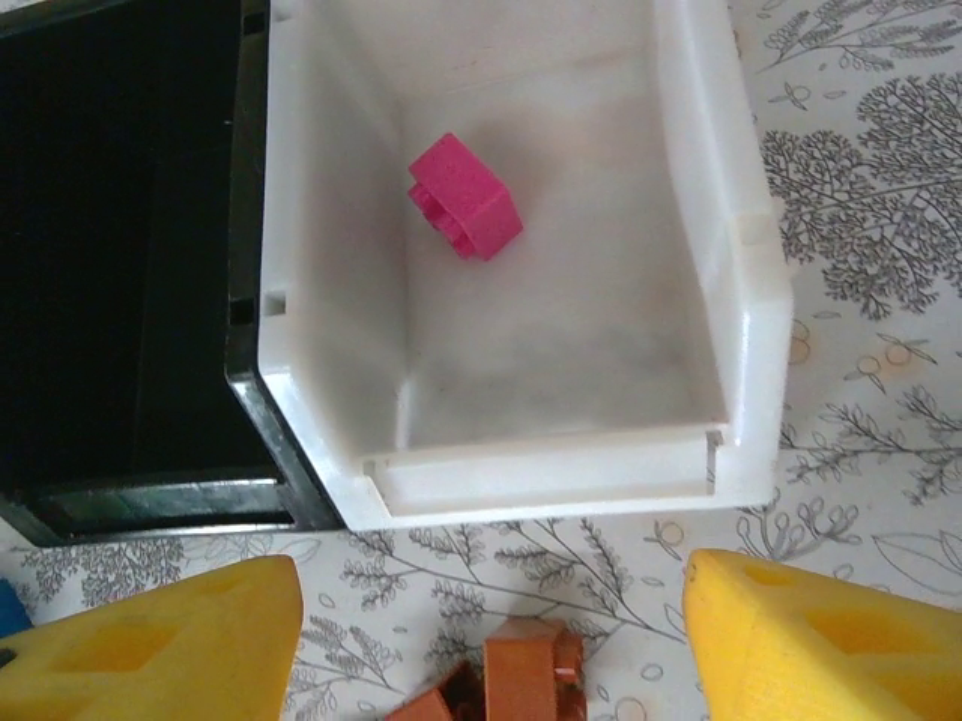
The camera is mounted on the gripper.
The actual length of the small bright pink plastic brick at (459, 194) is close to 4 centimetres.
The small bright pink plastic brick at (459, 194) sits 19 centimetres from the camera.
